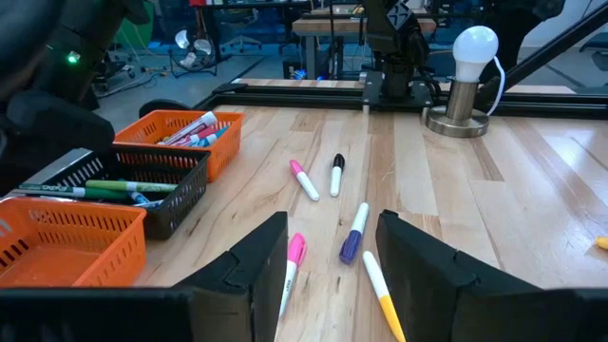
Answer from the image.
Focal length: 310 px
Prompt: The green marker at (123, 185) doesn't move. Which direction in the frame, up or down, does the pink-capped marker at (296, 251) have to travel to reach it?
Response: up

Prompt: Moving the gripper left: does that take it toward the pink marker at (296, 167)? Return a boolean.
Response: true

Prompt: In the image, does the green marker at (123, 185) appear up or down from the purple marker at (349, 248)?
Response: up

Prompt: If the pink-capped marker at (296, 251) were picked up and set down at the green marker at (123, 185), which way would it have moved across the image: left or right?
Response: left

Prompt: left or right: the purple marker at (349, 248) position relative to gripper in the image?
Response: right

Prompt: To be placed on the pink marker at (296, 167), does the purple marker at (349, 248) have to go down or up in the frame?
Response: up

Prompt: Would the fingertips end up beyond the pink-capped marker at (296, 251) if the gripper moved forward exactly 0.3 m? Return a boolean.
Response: true

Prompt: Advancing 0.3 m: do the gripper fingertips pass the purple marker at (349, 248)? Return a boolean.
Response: true

